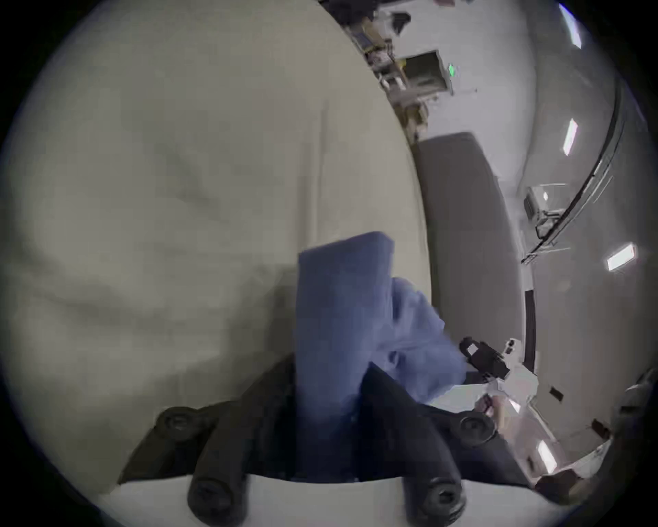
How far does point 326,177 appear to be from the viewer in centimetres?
18.0

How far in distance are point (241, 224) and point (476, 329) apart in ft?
3.319

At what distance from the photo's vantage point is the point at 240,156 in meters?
0.100

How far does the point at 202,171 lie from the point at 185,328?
0.258ft

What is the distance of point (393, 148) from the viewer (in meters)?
0.536

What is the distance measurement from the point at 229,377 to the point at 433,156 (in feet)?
4.878

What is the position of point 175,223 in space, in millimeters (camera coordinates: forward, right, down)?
(70, -70, -19)

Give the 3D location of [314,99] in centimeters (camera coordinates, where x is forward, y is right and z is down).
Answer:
(17.0, -1.7, -18.8)

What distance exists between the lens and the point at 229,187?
0.095 meters

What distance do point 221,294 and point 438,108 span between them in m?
7.372

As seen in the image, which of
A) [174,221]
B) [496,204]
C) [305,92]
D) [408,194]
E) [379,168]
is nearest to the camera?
[174,221]

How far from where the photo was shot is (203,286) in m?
0.082

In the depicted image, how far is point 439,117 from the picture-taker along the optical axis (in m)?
4.587

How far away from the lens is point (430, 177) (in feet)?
3.470

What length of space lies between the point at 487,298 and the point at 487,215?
0.443m

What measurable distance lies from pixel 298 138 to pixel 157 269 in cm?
14.7

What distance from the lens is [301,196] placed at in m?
0.147

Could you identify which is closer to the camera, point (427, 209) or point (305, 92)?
point (305, 92)

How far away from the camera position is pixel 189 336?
72mm

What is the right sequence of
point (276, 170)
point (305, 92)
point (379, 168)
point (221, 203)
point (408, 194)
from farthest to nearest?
point (408, 194)
point (379, 168)
point (305, 92)
point (276, 170)
point (221, 203)

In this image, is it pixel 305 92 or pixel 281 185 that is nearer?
pixel 281 185

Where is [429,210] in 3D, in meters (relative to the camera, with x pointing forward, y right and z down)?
(1.009, 0.583, -0.312)

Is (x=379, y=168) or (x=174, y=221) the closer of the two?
(x=174, y=221)
